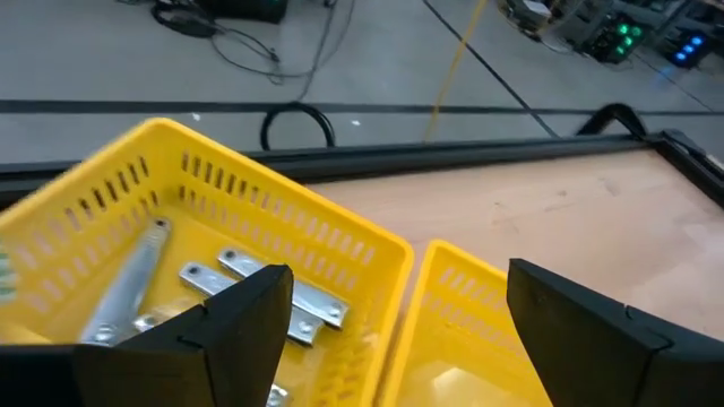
### To point the jaws dead-on at the yellow tray seen at x=460, y=365, how much should they move horizontally and vertically in the gripper's own frame? Use cm.
Roughly 4.7 centimetres to the right and 10.9 centimetres down.

### What advance is still needed to bring the fingertips level with the yellow tray seen at x=460, y=365? Use cm.
7.7 centimetres from the fingertips.

